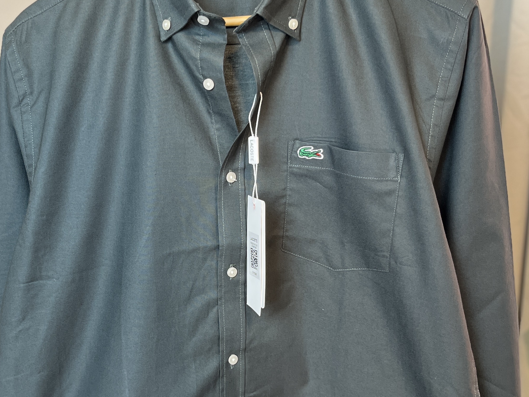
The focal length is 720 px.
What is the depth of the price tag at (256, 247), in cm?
73.2
